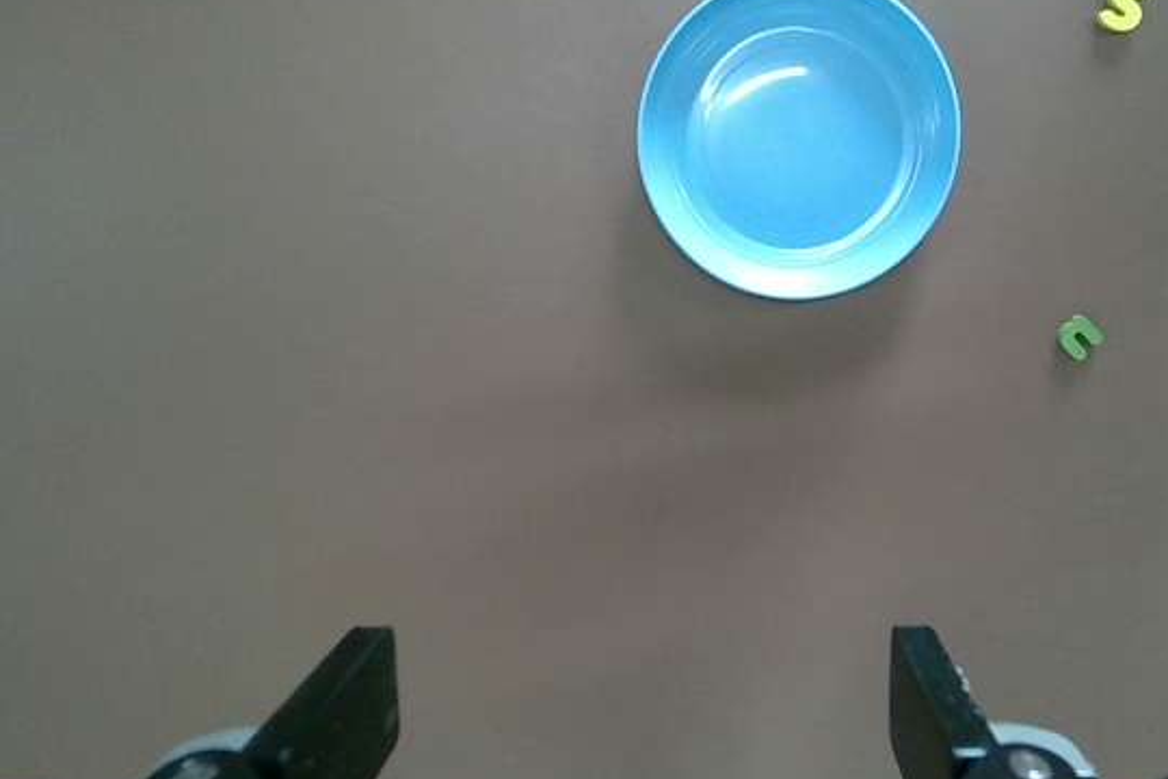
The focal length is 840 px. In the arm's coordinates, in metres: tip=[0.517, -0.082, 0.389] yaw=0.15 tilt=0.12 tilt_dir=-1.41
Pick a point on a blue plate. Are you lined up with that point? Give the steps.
Blue plate: at (797, 133)
Spot straight below the gripper: (682, 296)
Error right in the picture ~ 0.075 m
Error up in the picture ~ 0.103 m
Picture right, in the arm's axes = (cos(yaw), sin(yaw)) = (cos(0.15), sin(0.15)) = (0.989, 0.149)
Picture up, in the arm's axes = (-sin(yaw), cos(yaw)) = (-0.149, 0.989)
Move = error right * picture right + error up * picture up = 0.075 * (0.989, 0.149) + 0.103 * (-0.149, 0.989) = (0.059, 0.113) m
Target = tip + move = (0.517, -0.082) + (0.059, 0.113) = (0.576, 0.031) m
Length of the move = sqrt(0.059**2 + 0.113**2) = 0.127 m
Lined up (within 0.02 m)? 0.127 >= 0.02, so no
